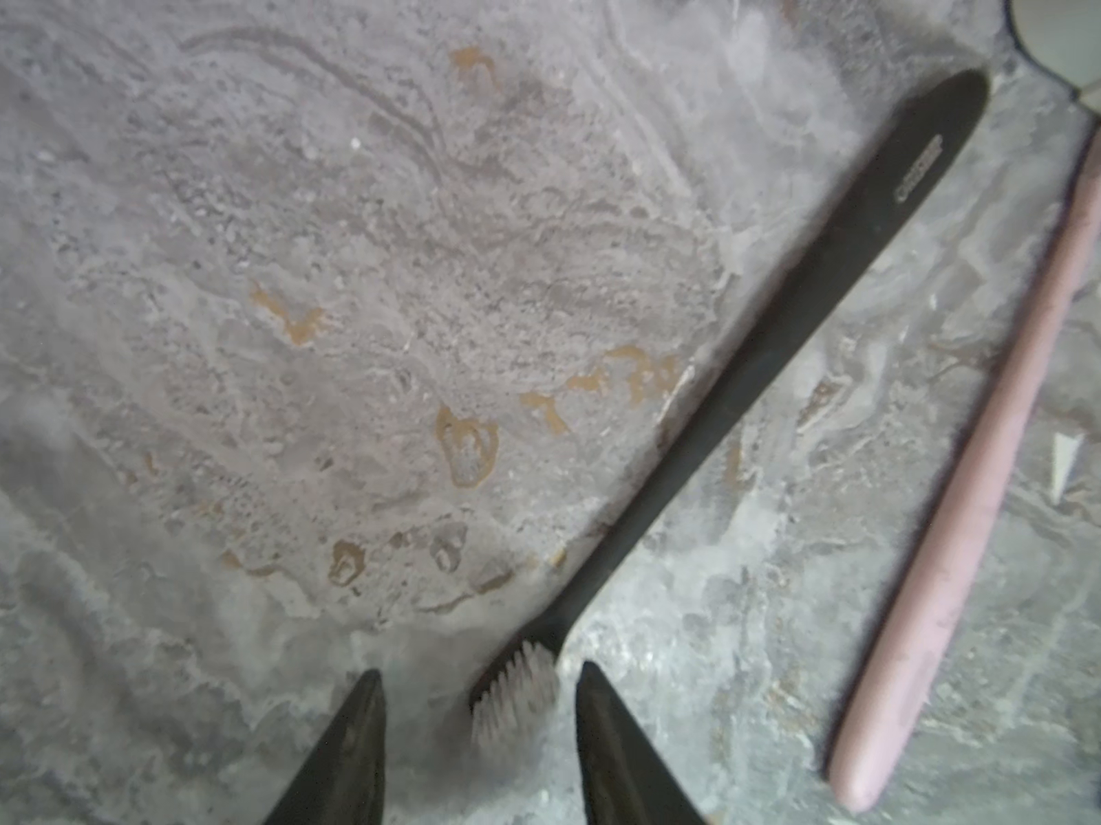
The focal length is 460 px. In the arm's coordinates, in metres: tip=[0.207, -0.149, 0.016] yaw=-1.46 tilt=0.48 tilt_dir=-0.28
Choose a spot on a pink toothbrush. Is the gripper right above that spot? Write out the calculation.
Pink toothbrush: at (976, 465)
Going straight down, the gripper lands at: (476, 667)
Error right in the picture ≈ 0.127 m
Error up in the picture ≈ 0.039 m
Picture right, in the arm's axes = (cos(yaw), sin(yaw)) = (cos(-1.46), sin(-1.46)) = (0.111, -0.994)
Picture up, in the arm's axes = (-sin(yaw), cos(yaw)) = (0.994, 0.111)
Move = error right × picture right + error up × picture up = 0.127 × (0.111, -0.994) + 0.039 × (0.994, 0.111) = (0.053, -0.122) m
New position = tip + move = (0.207, -0.149) + (0.053, -0.122) = (0.260, -0.271) m
Length of the move = √(0.053² + (-0.122)²) = 0.133 m
Lined up (within 0.02 m)? 0.133 ≥ 0.02, so no
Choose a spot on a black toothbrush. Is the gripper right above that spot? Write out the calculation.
Black toothbrush: at (763, 359)
Going straight down, the gripper lands at: (476, 667)
Error right in the picture ≈ 0.066 m
Error up in the picture ≈ 0.064 m
Picture right, in the arm's axes = (cos(yaw), sin(yaw)) = (cos(-1.46), sin(-1.46)) = (0.111, -0.994)
Picture up, in the arm's axes = (-sin(yaw), cos(yaw)) = (0.994, 0.111)
Move = error right × picture right + error up × picture up = 0.066 × (0.111, -0.994) + 0.064 × (0.994, 0.111) = (0.071, -0.059) m
New position = tip + move = (0.207, -0.149) + (0.071, -0.059) = (0.278, -0.208) m
Length of the move = √(0.071² + (-0.059)²) = 0.092 m
Lined up (within 0.02 m)? 0.092 ≥ 0.02, so no
